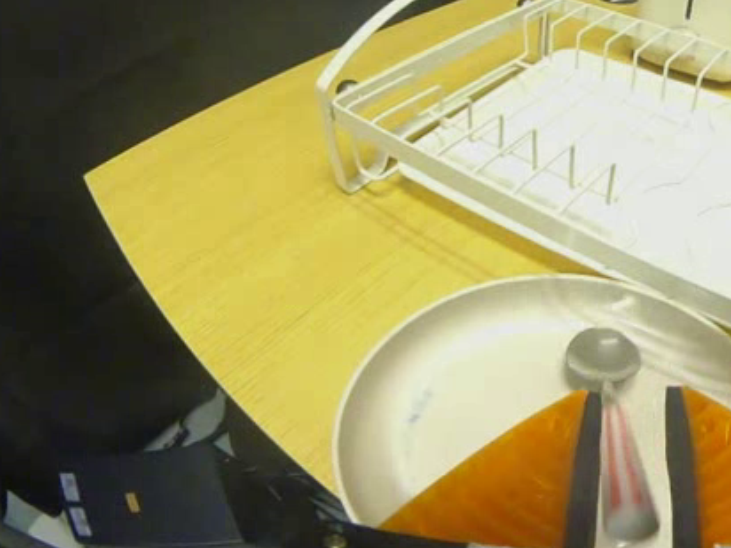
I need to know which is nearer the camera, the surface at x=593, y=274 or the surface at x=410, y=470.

The surface at x=410, y=470 is nearer the lens.

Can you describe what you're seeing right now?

My orange gripper fingers are around a spoon with a striped handle over a round, pale dish on a wooden table, with a white dish rack behind it.

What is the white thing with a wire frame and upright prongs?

A dish rack

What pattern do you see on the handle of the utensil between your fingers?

The handle has red and pale stripes running along its length.

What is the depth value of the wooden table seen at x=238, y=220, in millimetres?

411 mm or so.

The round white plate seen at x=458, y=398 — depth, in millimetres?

Close to 271 mm.

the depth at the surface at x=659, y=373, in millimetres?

It's 249 mm away.

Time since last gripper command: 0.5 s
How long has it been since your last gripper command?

0.5 seconds

